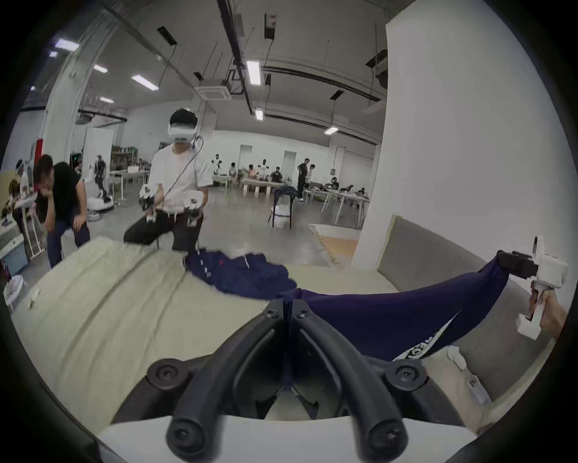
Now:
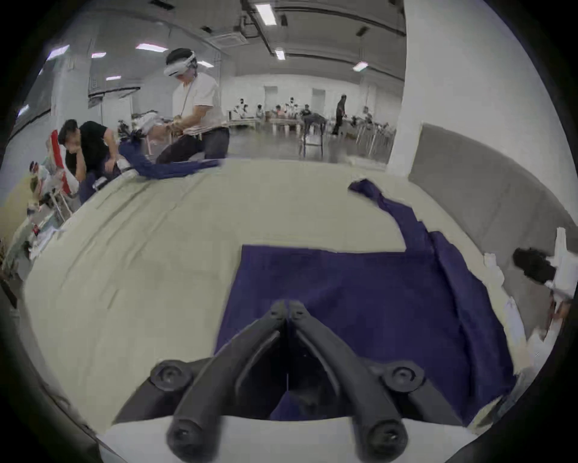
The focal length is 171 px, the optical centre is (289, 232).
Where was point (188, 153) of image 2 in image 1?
[158, 231]
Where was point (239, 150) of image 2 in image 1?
[210, 211]
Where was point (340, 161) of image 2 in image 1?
[305, 229]
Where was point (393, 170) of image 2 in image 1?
[361, 253]
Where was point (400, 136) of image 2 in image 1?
[370, 220]
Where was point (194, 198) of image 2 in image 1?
[168, 330]
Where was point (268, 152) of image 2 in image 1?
[237, 219]
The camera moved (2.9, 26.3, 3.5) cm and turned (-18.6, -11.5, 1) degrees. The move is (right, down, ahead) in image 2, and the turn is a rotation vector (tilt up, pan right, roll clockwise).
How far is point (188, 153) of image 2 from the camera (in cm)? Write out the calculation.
Same point in image 1: (158, 231)
Lens distortion: too large to triangulate
Depth ≈ 100.5 cm
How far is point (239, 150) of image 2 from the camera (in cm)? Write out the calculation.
Same point in image 1: (210, 211)
Lens distortion: too large to triangulate
Depth ≈ 316.5 cm
